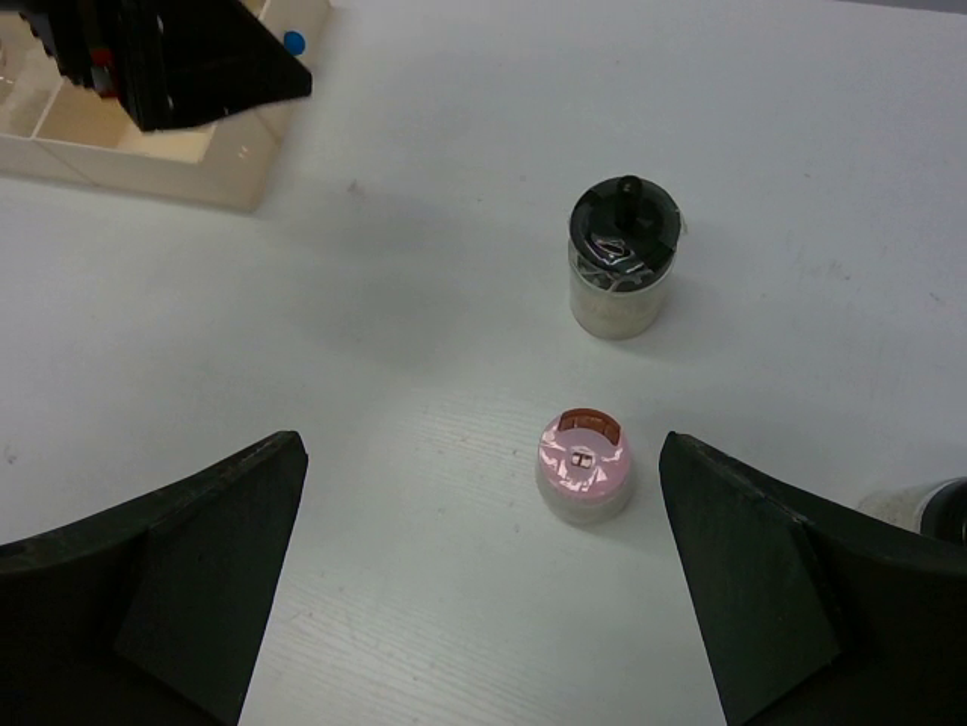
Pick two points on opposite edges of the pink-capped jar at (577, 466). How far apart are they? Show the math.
True size: about 4.6 cm
Edge pixels: (537, 466), (630, 466)
Size in the image = 630 - 537 = 93 px
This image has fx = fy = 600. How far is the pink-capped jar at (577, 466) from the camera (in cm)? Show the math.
Distance from the camera = focal length * true size / size in the image = 600 * 4.6 / 93 = 29.7 cm
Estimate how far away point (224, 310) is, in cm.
48.3
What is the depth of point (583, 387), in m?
0.415
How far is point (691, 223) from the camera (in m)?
0.437
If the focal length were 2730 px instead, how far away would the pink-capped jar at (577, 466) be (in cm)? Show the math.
Distance from the camera = focal length * true size / size in the image = 2730 * 4.6 / 93 = 135.0 cm
